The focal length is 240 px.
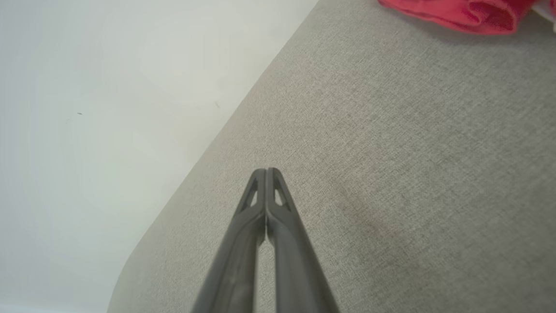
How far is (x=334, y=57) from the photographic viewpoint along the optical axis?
0.274 m

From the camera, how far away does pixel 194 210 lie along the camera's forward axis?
35.8 centimetres

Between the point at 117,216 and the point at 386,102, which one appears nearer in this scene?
the point at 386,102

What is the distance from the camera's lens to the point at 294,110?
28.2 cm

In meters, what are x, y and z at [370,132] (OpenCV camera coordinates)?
(0.068, -0.018, 0.178)

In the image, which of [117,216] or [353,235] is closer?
[353,235]

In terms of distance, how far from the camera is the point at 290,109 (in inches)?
11.36

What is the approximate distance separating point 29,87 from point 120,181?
0.285 metres

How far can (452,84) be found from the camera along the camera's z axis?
149 millimetres

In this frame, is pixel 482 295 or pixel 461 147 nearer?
pixel 482 295

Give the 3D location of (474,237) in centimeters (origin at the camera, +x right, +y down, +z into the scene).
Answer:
(9.1, 3.8, 10.6)

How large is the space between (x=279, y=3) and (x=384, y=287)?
557 mm

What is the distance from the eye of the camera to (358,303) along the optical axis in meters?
0.129

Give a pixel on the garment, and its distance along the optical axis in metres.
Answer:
[468,0], 0.135 metres

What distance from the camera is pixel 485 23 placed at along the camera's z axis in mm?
130

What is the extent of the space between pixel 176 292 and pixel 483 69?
1.149ft

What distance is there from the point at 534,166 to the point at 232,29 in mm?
547

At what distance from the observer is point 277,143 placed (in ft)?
0.883
